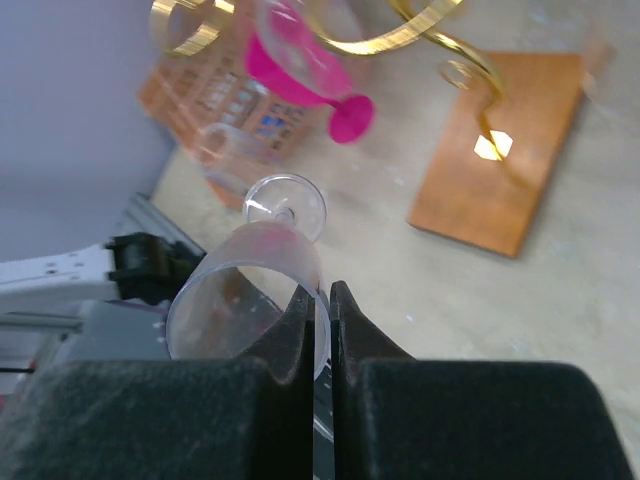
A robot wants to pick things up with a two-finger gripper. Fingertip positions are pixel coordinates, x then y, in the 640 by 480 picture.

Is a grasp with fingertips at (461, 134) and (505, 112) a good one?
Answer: Yes

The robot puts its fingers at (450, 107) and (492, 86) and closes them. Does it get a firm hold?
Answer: No

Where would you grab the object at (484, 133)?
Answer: [[469, 134], [500, 120]]

